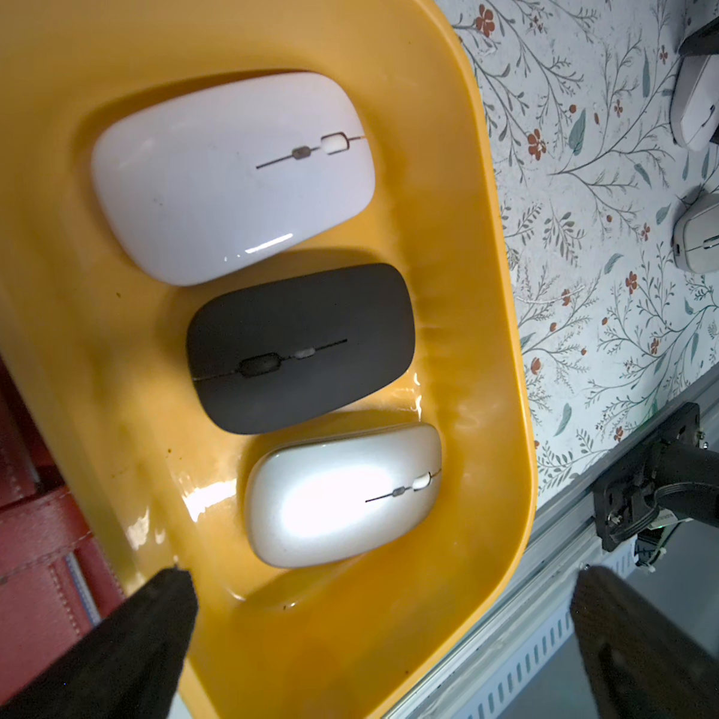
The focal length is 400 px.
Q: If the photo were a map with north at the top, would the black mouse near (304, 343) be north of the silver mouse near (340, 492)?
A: Yes
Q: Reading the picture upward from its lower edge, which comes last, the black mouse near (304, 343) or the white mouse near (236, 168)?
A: The white mouse
